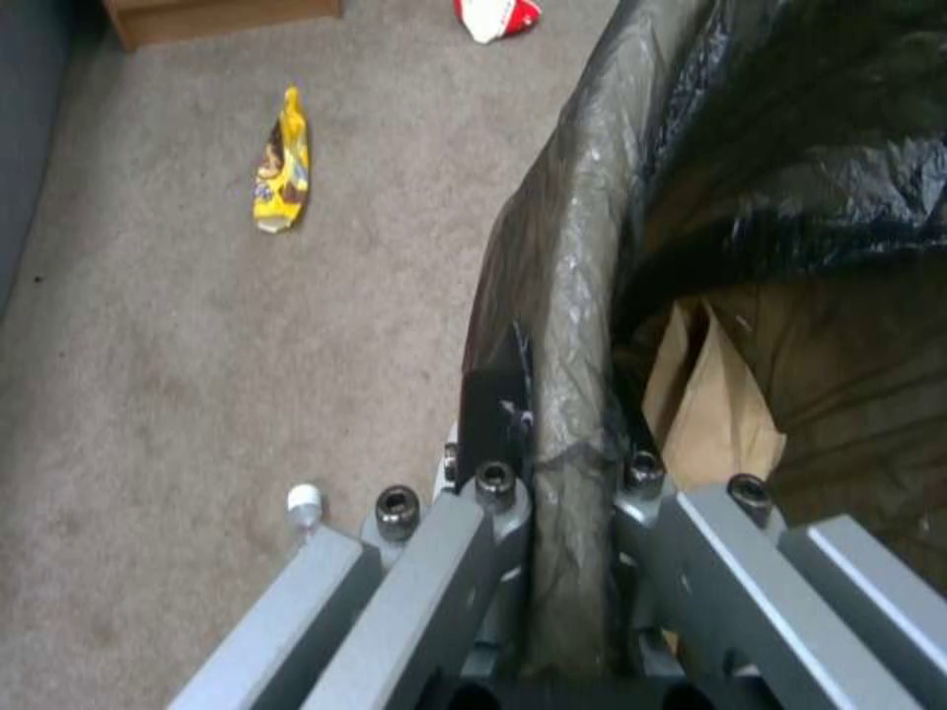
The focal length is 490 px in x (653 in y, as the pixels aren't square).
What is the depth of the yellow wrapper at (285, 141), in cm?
68.1
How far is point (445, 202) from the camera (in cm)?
70.5
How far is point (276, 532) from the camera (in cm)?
50.8
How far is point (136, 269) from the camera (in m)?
0.66
